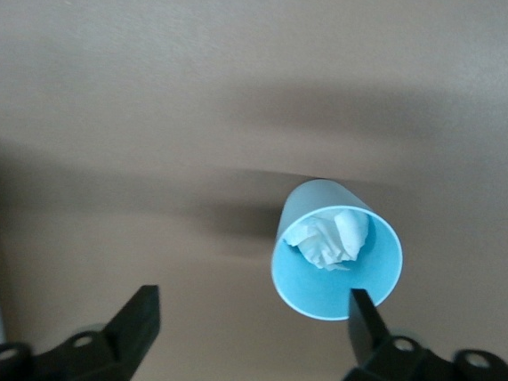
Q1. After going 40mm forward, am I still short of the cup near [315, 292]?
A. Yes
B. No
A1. A. Yes

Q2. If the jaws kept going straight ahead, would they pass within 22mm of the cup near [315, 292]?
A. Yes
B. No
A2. B. No

